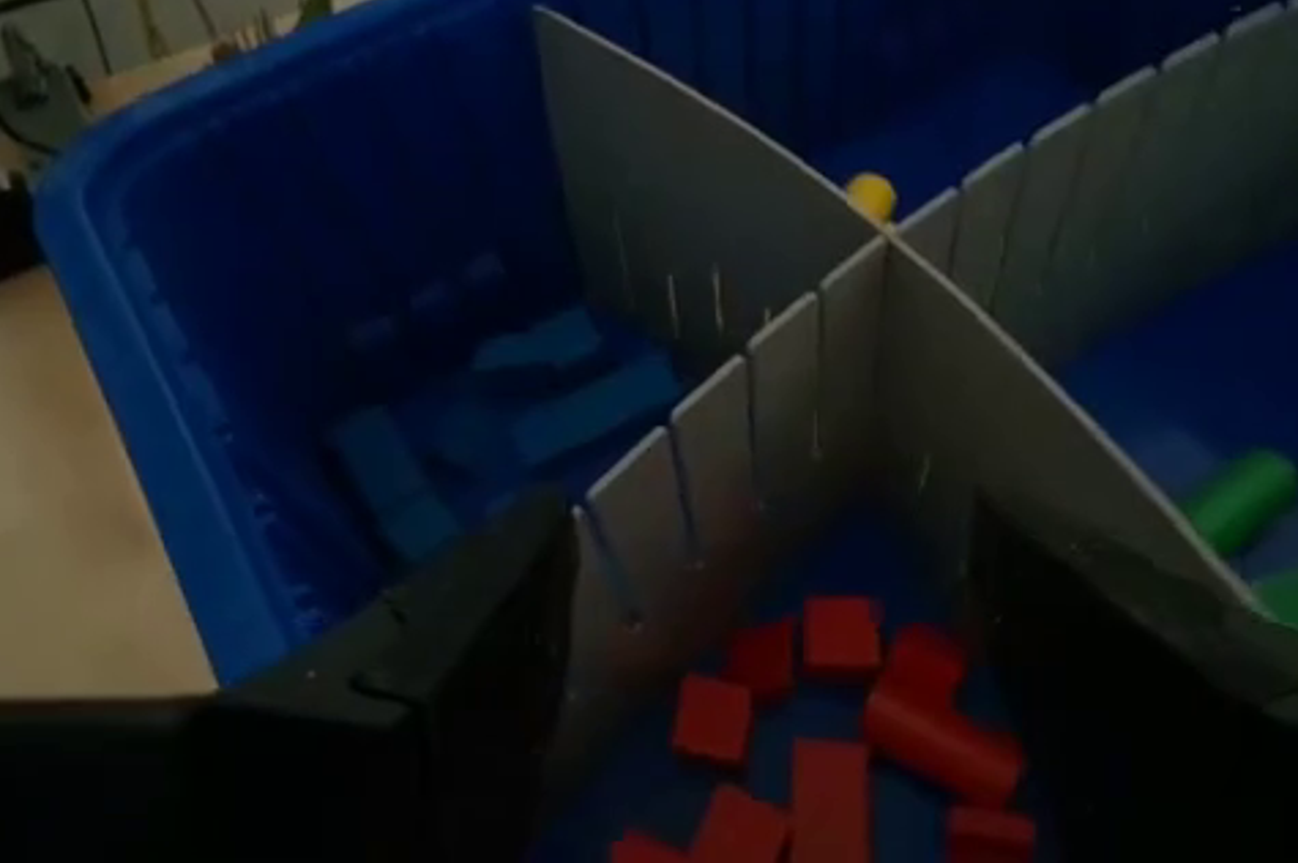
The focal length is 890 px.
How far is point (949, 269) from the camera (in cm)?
31.5
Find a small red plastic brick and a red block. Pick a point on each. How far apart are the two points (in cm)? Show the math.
Small red plastic brick: pixel (730, 820), depth: about 32.8 cm
Red block: pixel (832, 804), depth: about 33.4 cm
Difference in the image plane: about 3.9 cm
Depth difference = 33.4 - 32.8 = 0.6 cm
Total distance = sqrt(difference in the image plane^2 + depth difference^2) = sqrt(3.9^2 + 0.6^2) = 3.9 cm
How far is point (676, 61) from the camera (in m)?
0.439
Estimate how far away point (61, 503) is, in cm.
45.7
